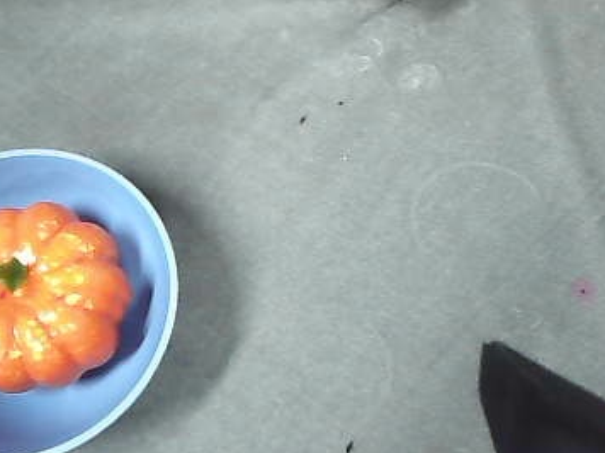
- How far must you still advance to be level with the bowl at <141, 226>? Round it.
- 8 inches
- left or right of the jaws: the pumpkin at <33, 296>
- Left
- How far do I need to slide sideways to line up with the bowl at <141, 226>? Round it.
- Left by 1 inch
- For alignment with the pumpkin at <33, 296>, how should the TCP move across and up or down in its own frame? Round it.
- Left by 3 inches / down by 3 inches
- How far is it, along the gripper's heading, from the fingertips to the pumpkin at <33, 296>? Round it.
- 7 inches
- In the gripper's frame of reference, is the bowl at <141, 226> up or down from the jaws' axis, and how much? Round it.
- Down by 3 inches
